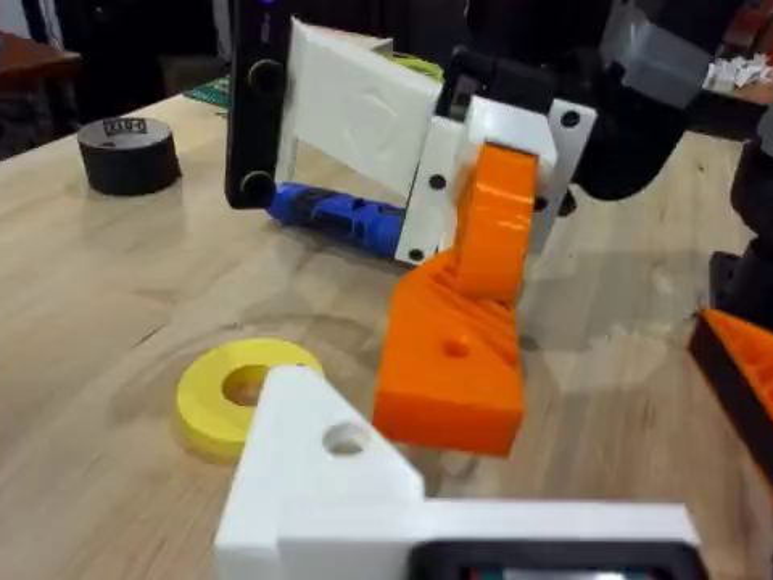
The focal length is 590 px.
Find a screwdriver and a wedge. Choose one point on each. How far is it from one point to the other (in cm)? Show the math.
Screwdriver: at (337, 218), depth ≈ 51.0 cm
Wedge: at (458, 331), depth ≈ 17.0 cm
Gap in the image plane ≈ 11.4 cm
Depth gap = 51.0 - 17.0 = 34.0 cm
Distance = √(gap in the image plane² + depth gap²) = √(11.4² + 34.0²) = 35.9 cm
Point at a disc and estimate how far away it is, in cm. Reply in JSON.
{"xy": [240, 389], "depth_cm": 37.4}
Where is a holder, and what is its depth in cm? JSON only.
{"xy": [321, 459], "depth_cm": 12.4}
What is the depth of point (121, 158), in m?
0.545
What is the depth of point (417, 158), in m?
0.284
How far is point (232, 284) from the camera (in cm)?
46.8
